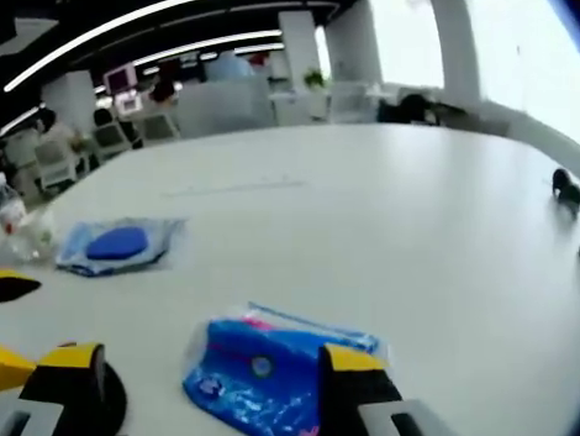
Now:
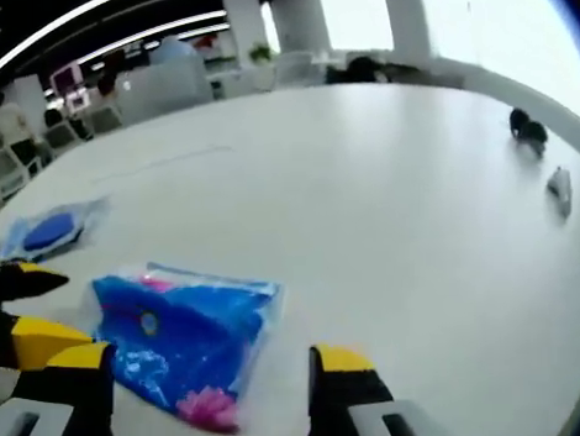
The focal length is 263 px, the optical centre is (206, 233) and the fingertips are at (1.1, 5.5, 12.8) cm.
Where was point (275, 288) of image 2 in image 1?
[372, 340]
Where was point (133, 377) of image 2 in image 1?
[248, 418]
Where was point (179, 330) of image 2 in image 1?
[293, 374]
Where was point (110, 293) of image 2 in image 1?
[224, 335]
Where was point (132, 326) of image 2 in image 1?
[241, 367]
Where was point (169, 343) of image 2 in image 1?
[279, 386]
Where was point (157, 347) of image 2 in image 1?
[265, 388]
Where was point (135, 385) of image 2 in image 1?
[246, 426]
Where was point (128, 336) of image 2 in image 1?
[234, 375]
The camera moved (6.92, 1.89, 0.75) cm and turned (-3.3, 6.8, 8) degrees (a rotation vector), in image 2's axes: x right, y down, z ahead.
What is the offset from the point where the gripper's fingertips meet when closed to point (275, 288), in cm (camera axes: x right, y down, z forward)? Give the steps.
In image 1: (372, 340)
Lens distortion: too large to triangulate
Depth ≈ 17.9 cm
Right of the camera ≈ 4.9 cm
Down from the camera ≈ 3.9 cm
From the fingertips = (right, down, depth) − fingertips = (4.9, 3.9, 17.9) − (1.1, 5.5, 12.8) = (3.8, -1.6, 5.1) cm
If I closed now, would that point be between the fingertips? no
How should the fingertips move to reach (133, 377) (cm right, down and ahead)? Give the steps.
In image 1: (248, 418)
Lens distortion: too large to triangulate
Depth ≈ 14.8 cm
Right of the camera ≈ -4.7 cm
Down from the camera ≈ 9.4 cm
From the fingertips = (right, down, depth) − fingertips = (-4.7, 9.4, 14.8) − (1.1, 5.5, 12.8) = (-5.8, 3.9, 2.0) cm
If I closed now, would that point be between the fingertips? no
